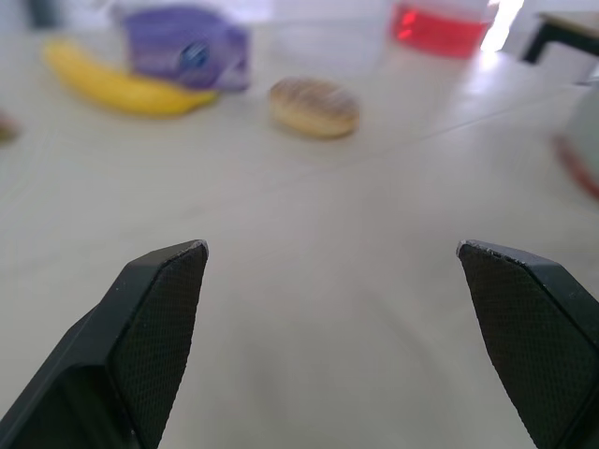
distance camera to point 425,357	18 centimeters
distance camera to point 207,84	36 centimeters
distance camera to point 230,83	38 centimeters
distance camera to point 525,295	7 centimeters
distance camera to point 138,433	6 centimeters
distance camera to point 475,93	50 centimeters
